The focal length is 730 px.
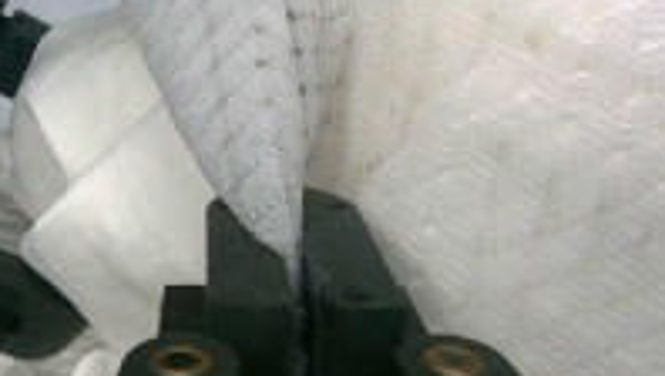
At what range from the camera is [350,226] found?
0.324ft

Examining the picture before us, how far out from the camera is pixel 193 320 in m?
0.088

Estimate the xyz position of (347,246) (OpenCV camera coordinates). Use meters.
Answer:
(0.001, 0.007, 0.093)

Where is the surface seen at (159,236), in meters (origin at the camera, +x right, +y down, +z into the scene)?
(-0.035, 0.010, 0.145)

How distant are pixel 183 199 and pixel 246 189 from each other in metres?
0.052

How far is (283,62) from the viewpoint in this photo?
0.101 metres

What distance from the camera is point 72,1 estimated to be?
0.911 ft

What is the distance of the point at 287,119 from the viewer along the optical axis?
9.9 cm

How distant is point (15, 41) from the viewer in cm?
18.8

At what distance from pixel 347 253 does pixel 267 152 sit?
18 mm

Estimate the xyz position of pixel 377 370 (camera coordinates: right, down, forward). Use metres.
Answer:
(0.005, 0.020, 0.080)

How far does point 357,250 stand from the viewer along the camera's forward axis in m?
0.092

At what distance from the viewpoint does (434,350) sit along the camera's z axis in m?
0.077

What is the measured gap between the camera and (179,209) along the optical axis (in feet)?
0.474
